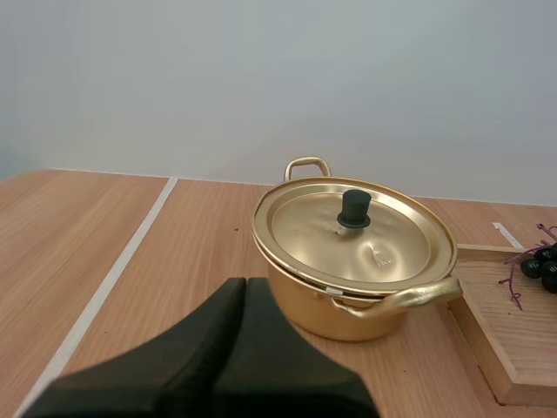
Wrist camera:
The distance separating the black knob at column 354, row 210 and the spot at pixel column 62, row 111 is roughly 41.1 centimetres.
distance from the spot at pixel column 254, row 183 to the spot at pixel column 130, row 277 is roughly 22.9 centimetres
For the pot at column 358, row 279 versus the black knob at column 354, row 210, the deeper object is the black knob.
